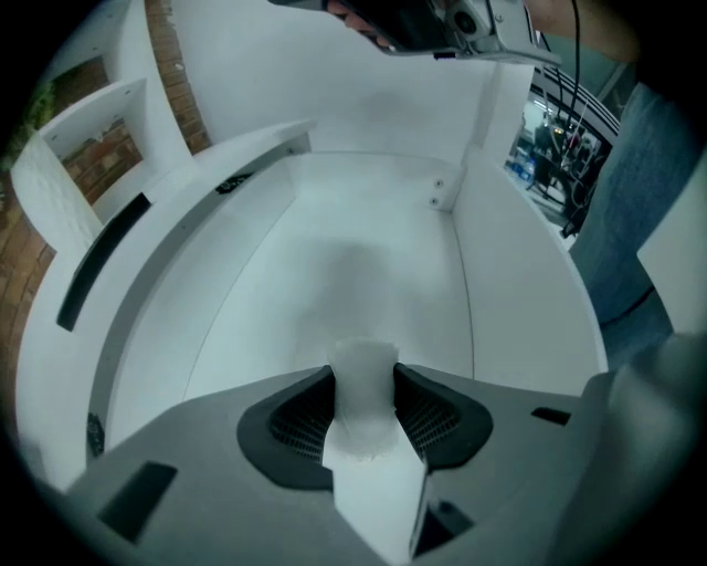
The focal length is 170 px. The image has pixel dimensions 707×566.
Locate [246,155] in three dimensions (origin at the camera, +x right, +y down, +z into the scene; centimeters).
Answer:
(-10.8, -12.5, 12.2)

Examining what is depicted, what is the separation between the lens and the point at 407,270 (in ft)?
0.678

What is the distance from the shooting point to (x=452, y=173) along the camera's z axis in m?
0.220

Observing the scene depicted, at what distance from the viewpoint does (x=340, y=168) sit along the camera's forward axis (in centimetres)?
24.1

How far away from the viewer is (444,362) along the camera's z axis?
0.154 metres

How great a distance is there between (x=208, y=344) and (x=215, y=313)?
0.119 ft

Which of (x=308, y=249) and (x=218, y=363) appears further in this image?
(x=308, y=249)

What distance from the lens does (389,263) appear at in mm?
210

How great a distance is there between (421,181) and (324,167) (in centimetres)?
16.2

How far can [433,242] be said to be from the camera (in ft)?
0.764

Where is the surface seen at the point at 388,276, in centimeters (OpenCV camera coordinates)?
(3.8, -0.7, 20.0)

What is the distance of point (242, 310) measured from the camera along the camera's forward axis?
168 millimetres

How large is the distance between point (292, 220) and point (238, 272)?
0.114 metres

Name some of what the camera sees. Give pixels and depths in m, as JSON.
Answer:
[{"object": "drawer floor", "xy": [365, 233], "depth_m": 0.234}]

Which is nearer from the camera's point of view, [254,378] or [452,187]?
[254,378]

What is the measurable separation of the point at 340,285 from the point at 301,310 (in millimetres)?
52

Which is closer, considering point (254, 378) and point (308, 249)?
point (254, 378)

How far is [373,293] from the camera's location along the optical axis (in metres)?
0.189
